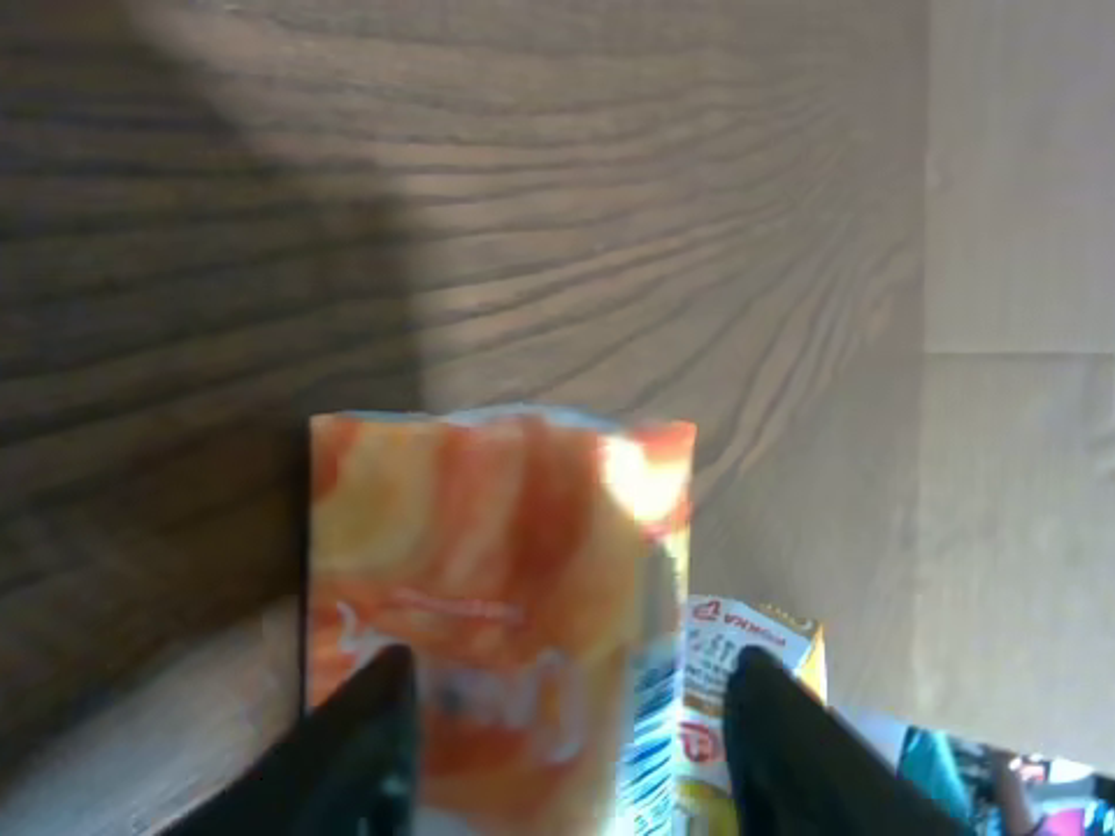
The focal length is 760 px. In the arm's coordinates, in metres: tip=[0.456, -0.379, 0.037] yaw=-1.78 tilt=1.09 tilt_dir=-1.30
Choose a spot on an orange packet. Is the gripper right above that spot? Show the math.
Orange packet: pixel (500, 525)
Where the gripper would land: (558, 686)
Error right in the picture ≈ -0.009 m
Error up in the picture ≈ 0.022 m
Picture right, in the arm's axes = (cos(yaw), sin(yaw)) = (cos(-1.78), sin(-1.78)) = (-0.208, -0.978)
Picture up, in the arm's axes = (-sin(yaw), cos(yaw)) = (0.978, -0.208)
Move = error right · picture right + error up · picture up = -0.009 · (-0.208, -0.978) + 0.022 · (0.978, -0.208) = (0.023, 0.004) m
Goal = tip + move = (0.456, -0.379) + (0.023, 0.004) = (0.479, -0.375) m
Length of the move = √(0.023² + 0.004²) = 0.023 m
Lined up (within 0.02 m)? 0.023 ≥ 0.02, so no
